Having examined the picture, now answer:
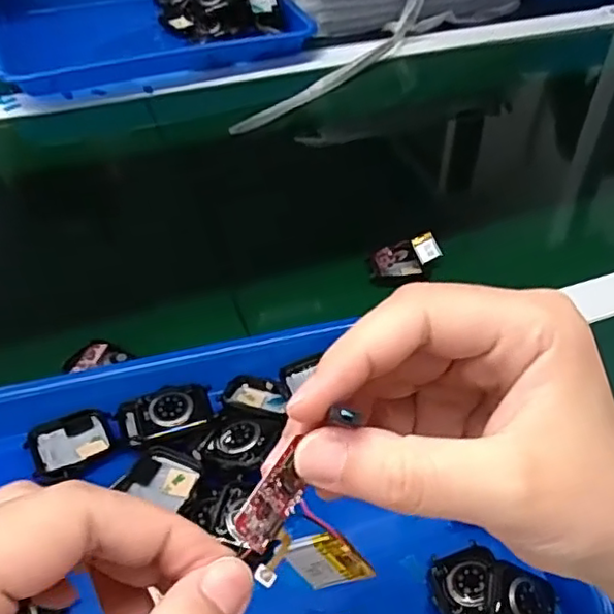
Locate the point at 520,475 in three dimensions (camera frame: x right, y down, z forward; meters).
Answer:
(0.054, 0.042, 0.152)

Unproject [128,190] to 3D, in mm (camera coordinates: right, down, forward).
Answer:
(-267, -171, 1071)

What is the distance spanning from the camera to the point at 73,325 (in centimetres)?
103.3

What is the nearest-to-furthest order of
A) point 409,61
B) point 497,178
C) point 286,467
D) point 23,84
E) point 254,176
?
point 286,467
point 23,84
point 409,61
point 254,176
point 497,178

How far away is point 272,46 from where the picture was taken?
0.762 m

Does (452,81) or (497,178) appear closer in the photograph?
(452,81)

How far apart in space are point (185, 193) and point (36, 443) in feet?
2.449

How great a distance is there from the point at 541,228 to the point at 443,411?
0.893 meters

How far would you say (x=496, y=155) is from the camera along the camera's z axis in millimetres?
1839

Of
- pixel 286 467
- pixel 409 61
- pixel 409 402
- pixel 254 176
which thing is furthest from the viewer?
pixel 254 176

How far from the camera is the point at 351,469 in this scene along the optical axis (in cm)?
15.3

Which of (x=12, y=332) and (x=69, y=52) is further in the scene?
(x=12, y=332)

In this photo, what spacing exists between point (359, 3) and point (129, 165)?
44.3 cm

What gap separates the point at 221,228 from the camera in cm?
110.4

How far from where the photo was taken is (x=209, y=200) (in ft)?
3.587

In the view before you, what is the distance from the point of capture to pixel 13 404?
392mm

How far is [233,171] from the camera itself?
109.0 cm

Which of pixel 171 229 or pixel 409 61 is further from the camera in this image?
pixel 171 229

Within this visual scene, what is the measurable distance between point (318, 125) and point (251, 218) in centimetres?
27.3

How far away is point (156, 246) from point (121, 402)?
72.0cm

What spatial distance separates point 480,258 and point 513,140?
0.855 meters

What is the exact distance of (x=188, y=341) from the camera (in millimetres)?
1084

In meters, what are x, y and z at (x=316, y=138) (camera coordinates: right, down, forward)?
(0.017, -0.212, 0.881)
